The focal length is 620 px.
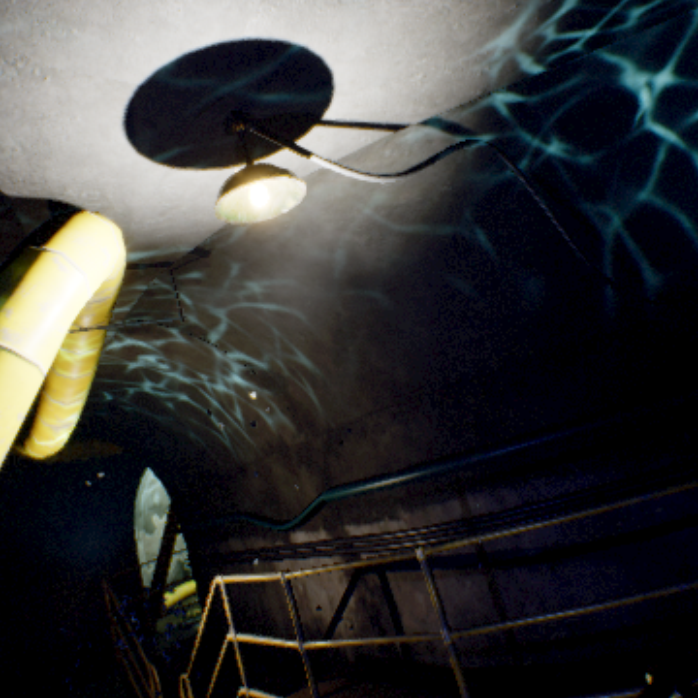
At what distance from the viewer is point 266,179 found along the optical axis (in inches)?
113

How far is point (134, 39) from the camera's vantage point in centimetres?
242

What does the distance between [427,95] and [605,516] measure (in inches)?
137

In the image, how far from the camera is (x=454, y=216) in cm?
472

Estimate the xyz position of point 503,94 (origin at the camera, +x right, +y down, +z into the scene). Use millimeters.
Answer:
(997, -1669, 3965)

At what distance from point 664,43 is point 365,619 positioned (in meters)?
5.75

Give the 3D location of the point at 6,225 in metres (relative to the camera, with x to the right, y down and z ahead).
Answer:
(-2.13, -0.77, 3.70)

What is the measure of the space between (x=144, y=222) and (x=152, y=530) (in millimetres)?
16576

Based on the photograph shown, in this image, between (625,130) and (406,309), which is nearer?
(625,130)

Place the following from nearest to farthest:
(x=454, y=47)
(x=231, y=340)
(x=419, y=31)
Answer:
1. (x=419, y=31)
2. (x=454, y=47)
3. (x=231, y=340)

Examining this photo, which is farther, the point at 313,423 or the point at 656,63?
the point at 313,423

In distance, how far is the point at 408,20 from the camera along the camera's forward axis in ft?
9.34

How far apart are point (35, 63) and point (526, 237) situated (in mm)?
3632

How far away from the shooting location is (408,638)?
4.24m

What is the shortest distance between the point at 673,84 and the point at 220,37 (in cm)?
319

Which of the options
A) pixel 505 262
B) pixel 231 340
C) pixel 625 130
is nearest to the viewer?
pixel 625 130

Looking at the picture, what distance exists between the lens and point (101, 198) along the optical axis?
3558mm

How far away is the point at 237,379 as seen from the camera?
7.00m

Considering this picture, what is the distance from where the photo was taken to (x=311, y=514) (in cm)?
703

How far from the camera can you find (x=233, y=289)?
5.48m

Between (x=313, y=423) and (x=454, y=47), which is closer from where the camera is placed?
(x=454, y=47)

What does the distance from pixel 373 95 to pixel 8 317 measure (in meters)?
2.21

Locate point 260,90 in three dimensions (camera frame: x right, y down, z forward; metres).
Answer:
(-0.45, -1.32, 3.02)
